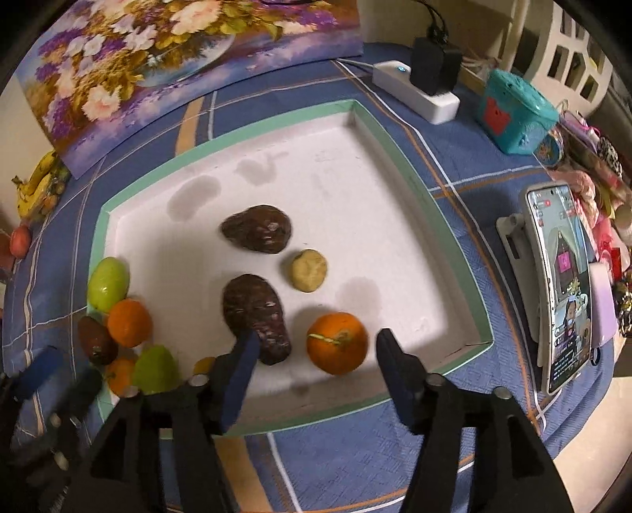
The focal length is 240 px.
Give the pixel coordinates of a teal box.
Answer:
(518, 112)

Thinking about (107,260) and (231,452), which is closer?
(231,452)

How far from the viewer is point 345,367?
0.401 ft

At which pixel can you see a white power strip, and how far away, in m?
(415,92), 0.199 m

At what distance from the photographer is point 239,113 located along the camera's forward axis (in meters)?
0.235

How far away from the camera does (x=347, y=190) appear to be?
183 mm

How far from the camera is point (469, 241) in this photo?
162mm

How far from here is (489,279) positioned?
0.150 meters

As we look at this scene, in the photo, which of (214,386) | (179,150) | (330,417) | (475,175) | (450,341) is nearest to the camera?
(214,386)

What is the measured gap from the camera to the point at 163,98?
253 mm

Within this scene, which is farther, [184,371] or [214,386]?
[184,371]

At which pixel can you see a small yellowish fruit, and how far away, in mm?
(309, 269), 143 mm

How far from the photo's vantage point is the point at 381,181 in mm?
183

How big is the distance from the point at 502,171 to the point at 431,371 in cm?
21.2

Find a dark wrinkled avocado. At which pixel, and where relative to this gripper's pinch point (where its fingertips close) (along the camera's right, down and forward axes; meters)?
(256, 315), offset (-0.034, -0.012, 0.001)

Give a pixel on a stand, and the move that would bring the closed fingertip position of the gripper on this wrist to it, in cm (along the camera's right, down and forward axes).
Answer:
[519,268], offset (16.7, -3.9, 1.7)

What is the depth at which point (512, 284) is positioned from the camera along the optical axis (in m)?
0.145

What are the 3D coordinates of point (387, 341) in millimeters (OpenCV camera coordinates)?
(32, 31, 100)

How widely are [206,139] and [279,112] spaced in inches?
3.44

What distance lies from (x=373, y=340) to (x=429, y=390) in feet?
0.250

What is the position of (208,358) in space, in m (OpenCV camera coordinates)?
(-0.067, 0.056, 0.136)

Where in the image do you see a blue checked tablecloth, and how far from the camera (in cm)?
[355, 454], 12.3 cm

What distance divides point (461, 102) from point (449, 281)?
0.273 metres
